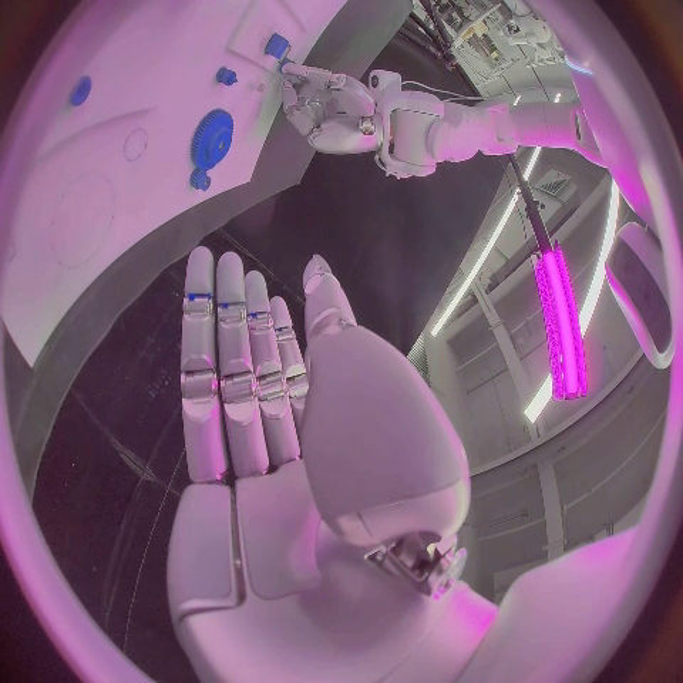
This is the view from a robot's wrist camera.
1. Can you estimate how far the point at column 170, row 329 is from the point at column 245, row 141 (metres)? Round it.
Approximately 0.64 m.
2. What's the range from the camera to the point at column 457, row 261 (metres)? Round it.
Approximately 0.98 m.
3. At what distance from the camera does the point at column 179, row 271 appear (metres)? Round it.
Approximately 0.65 m.
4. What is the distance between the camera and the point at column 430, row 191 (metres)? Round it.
Approximately 0.77 m.
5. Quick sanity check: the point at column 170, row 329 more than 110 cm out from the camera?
Nope.
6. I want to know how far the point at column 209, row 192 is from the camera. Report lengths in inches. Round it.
Approximately 8 in.
